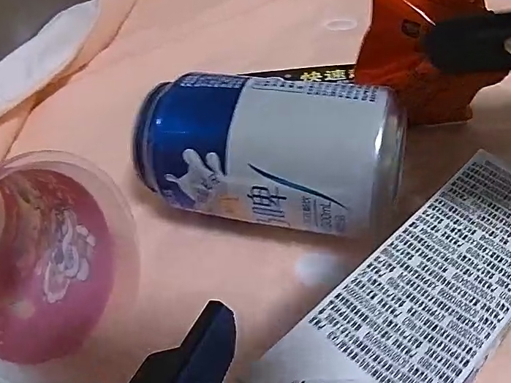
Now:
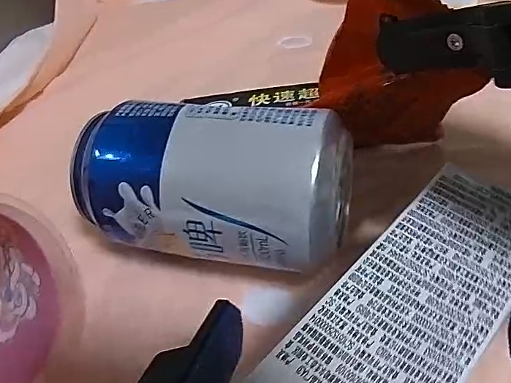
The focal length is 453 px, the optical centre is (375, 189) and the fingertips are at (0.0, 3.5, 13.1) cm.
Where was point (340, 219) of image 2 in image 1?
[396, 190]
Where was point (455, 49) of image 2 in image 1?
out of view
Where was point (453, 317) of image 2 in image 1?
[476, 294]
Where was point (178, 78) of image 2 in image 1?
[225, 56]
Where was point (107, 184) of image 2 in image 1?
[171, 150]
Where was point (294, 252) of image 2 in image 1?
[355, 218]
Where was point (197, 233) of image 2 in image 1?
[261, 198]
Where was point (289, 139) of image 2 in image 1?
[354, 113]
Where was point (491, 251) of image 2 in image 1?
out of view
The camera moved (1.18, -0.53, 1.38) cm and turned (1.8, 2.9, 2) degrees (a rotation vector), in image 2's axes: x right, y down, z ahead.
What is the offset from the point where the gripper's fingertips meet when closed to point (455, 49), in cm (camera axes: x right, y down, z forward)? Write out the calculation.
Match in image 1: out of view, so can't triangulate
Depth ≈ 13.1 cm
Right of the camera ≈ 2.4 cm
Down from the camera ≈ -4.3 cm
Offset = (right, down, depth) − fingertips = (2.4, -4.3, 13.1) − (0.0, 3.5, 13.1) = (2.4, -7.8, 0.0) cm
Would the fingertips close on that exact spot? no
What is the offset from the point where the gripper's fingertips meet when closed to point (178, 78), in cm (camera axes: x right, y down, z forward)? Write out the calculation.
Match in image 1: (225, 56)
Lens distortion: too large to triangulate
Depth ≈ 29.4 cm
Right of the camera ≈ -14.1 cm
Down from the camera ≈ -7.9 cm
Offset = (right, down, depth) − fingertips = (-14.1, -7.9, 29.4) − (0.0, 3.5, 13.1) = (-14.1, -11.4, 16.3) cm
Would the fingertips close on that exact spot? no
